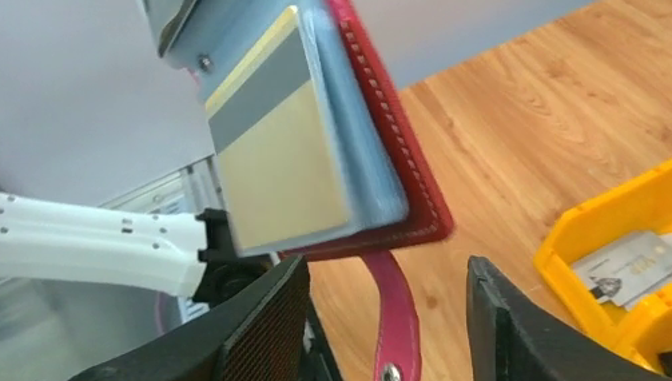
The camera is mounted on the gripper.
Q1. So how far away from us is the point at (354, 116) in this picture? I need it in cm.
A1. roughly 13.5 cm

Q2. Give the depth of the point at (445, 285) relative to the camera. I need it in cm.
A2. roughly 60.4 cm

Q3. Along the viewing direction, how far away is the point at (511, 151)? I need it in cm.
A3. roughly 70.0 cm

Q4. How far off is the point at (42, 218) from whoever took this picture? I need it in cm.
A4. roughly 48.1 cm

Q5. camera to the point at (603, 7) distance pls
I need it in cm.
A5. roughly 83.4 cm

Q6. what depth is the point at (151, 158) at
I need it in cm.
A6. roughly 83.5 cm

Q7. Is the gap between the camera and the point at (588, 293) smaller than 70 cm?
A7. yep

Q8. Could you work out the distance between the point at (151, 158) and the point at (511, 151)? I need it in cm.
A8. roughly 49.0 cm

